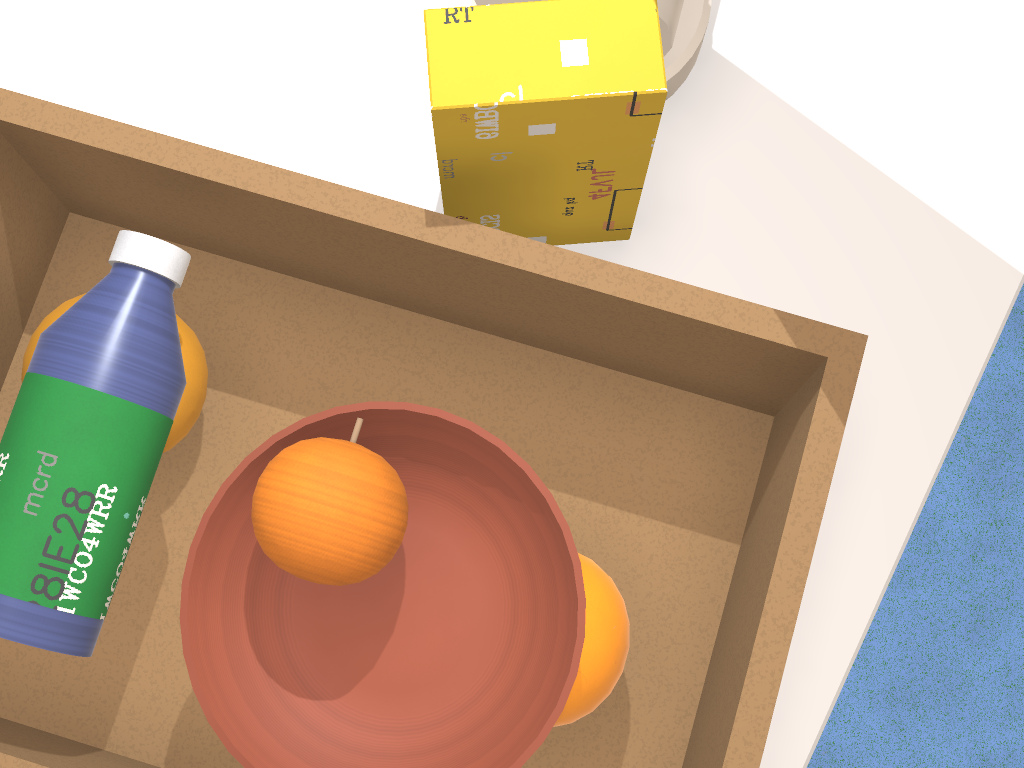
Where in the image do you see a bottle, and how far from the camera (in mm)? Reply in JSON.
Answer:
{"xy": [88, 447], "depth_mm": 543}

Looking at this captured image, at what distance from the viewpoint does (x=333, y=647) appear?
0.59 meters

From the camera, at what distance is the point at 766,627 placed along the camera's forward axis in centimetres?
54.4

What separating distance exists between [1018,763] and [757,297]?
91.5 centimetres

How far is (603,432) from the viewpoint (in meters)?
0.68

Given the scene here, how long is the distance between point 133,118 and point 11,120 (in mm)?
132

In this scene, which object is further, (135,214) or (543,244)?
(135,214)

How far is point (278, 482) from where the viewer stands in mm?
538

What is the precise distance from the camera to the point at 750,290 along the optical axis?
0.70m

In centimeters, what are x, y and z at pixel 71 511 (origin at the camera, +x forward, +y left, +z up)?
(54.0, 16.4, -4.8)

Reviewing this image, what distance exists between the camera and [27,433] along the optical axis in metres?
0.55

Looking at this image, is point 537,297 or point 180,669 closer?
point 537,297

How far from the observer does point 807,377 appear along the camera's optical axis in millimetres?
603

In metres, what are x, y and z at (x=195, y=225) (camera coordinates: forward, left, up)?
(0.658, 0.144, 0.072)

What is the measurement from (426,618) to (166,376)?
5.54 inches

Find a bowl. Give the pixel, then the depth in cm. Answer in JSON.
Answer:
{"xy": [402, 635], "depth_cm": 58.2}

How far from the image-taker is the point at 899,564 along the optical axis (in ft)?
4.80

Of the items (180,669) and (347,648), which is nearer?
(347,648)

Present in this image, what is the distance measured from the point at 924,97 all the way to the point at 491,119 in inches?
10.97
